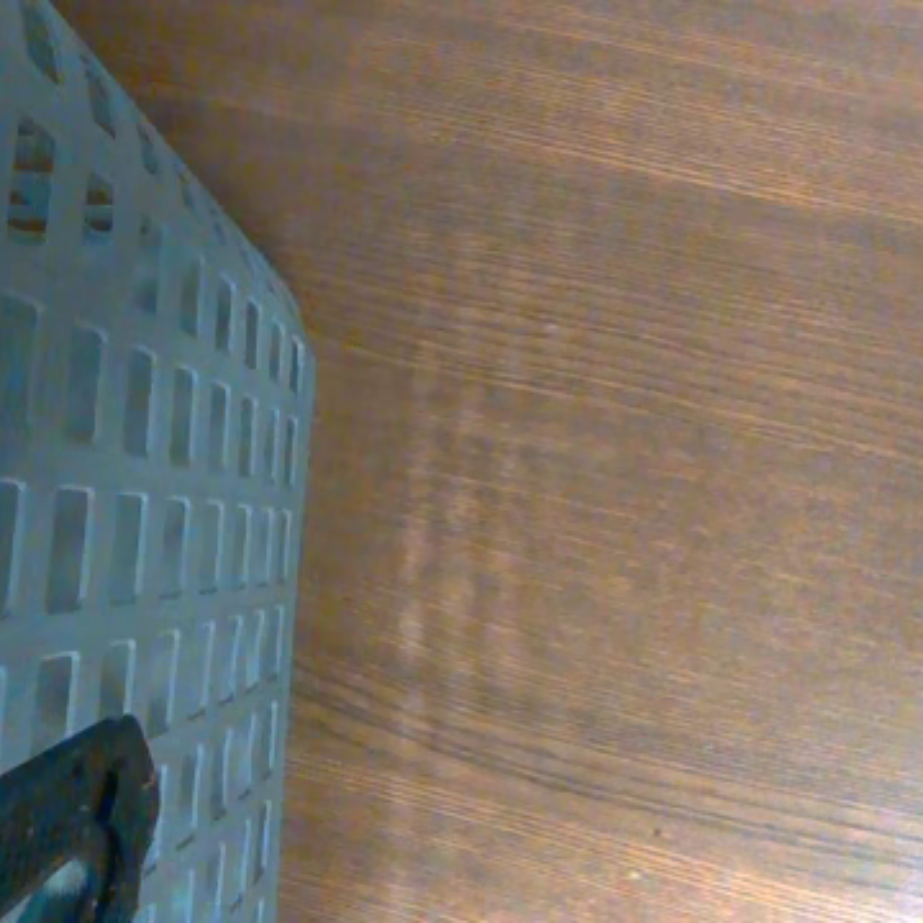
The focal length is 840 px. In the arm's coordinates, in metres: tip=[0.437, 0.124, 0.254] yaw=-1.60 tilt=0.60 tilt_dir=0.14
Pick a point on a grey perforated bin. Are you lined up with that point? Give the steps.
Grey perforated bin: at (34, 439)
Going straight down, the gripper lands at: (635, 625)
Offset right in the picture ≈ -0.114 m
Offset up in the picture ≈ 0.047 m
Picture right, in the arm's axes = (cos(yaw), sin(yaw)) = (cos(-1.60), sin(-1.60)) = (-0.029, -1.000)
Picture up, in the arm's axes = (-sin(yaw), cos(yaw)) = (1.000, -0.029)
Move = offset right · picture right + offset up · picture up = -0.114 · (-0.029, -1.000) + 0.047 · (1.000, -0.029) = (0.050, 0.113) m
Goal = tip + move = (0.437, 0.124) + (0.050, 0.113) = (0.487, 0.237) m
Distance to move = √(0.050² + 0.113²) = 0.124 m
Lined up (within 0.02 m)? 0.124 ≥ 0.02, so no
